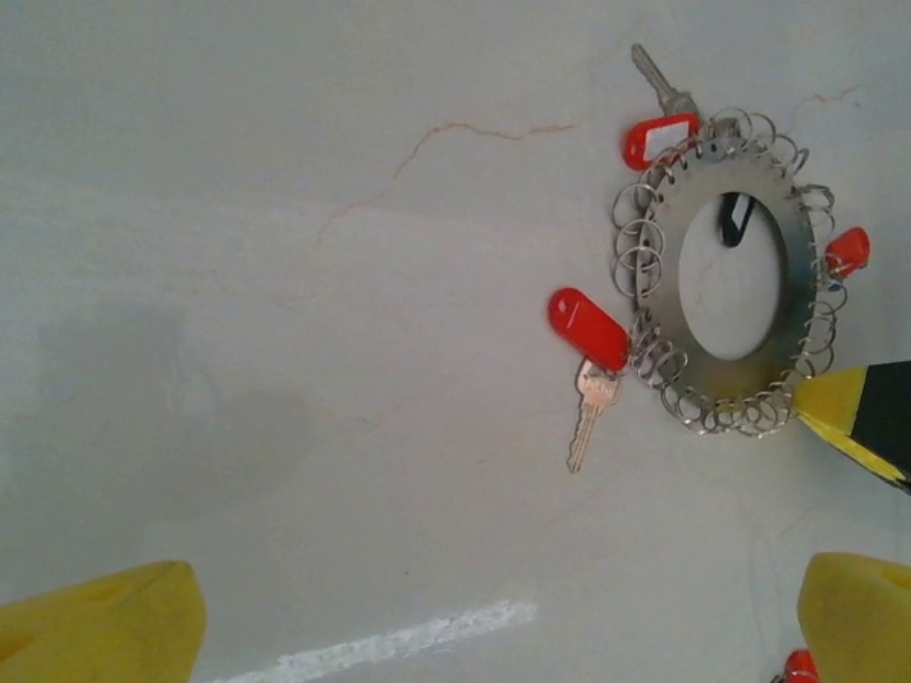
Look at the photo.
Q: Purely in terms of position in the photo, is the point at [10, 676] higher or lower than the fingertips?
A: The point at [10, 676] is lower in the photo.
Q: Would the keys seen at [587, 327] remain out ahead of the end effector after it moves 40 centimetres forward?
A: No
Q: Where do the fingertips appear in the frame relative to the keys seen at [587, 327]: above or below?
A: The fingertips appear below the keys seen at [587, 327] in the frame.
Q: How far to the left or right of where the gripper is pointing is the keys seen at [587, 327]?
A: About 1.6 inches to the right, I think.
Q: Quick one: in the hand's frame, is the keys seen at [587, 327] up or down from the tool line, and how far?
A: It's 1.0 inches down in the gripper's frame.
